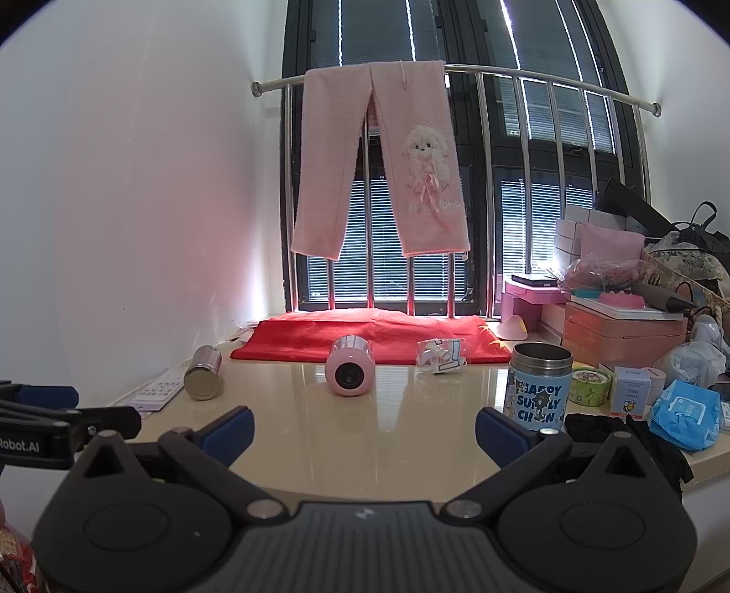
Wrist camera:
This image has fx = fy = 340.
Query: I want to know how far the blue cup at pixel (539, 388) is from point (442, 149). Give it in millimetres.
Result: About 789 millimetres
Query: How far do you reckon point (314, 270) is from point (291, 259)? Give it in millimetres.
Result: About 91 millimetres
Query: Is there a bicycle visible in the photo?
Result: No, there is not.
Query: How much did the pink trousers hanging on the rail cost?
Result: The price of the trousers cannot be determined from the photo.
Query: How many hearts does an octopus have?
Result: Three hearts.
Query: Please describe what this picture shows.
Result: A black robotic gripper faces a glossy beige surface holding several small items, with a cluttered pile of boxes and bags on the right and pink trousers hanging on a metal rail before a dark-framed window.
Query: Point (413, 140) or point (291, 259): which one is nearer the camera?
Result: Point (413, 140)
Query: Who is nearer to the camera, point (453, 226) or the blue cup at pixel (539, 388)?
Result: The blue cup at pixel (539, 388)
